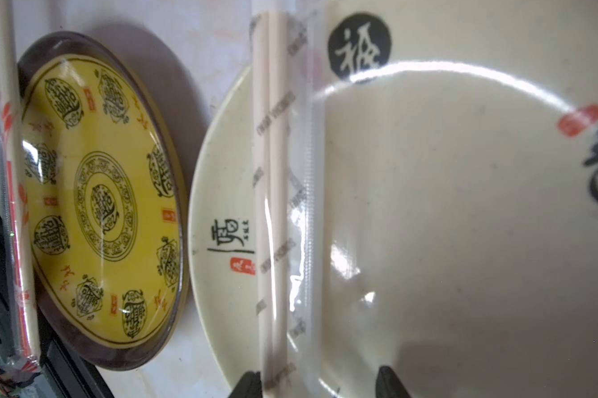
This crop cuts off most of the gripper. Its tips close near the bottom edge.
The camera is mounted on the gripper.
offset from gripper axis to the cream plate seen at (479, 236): 4.4 cm to the right / 4.6 cm up
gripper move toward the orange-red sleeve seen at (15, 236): 16.8 cm to the left / 0.5 cm up / 8.0 cm forward
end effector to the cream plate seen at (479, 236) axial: 1.0 cm
